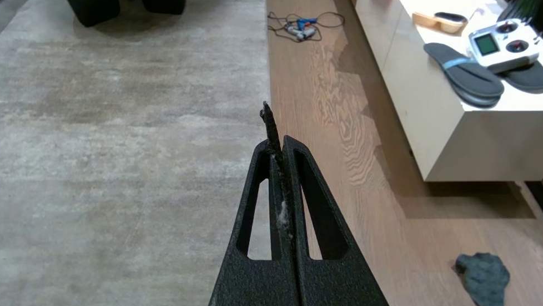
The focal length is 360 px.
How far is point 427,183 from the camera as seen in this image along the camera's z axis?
1306 millimetres

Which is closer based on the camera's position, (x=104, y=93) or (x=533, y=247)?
(x=533, y=247)

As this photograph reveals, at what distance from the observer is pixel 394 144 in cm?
142.5

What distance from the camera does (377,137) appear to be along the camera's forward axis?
1.448m

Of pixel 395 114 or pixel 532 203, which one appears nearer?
pixel 532 203

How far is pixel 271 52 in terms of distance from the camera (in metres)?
1.812

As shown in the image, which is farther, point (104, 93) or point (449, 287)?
point (104, 93)

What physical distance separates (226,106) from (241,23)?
0.683 meters

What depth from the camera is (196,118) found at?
57.44 inches

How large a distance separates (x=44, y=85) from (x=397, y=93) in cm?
148.7

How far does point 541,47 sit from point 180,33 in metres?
1.519

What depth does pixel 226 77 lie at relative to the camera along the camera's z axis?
1.655 metres

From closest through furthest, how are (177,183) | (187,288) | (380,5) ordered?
(187,288) < (177,183) < (380,5)

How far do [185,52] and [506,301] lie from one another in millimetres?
1595

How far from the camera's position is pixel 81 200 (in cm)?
117.0

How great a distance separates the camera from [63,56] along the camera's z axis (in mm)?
1699

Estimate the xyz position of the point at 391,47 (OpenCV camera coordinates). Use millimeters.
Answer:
(453, -403, 1419)

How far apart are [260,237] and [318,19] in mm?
1447

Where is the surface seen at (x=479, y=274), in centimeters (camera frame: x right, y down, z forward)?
(58.5, 34.2, 103.6)

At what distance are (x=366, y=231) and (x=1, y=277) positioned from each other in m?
1.106

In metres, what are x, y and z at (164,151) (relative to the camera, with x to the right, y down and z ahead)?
(-0.405, -0.006, 1.335)

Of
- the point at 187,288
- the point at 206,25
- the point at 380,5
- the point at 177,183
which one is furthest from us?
the point at 206,25

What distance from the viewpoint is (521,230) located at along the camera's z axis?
119.7cm
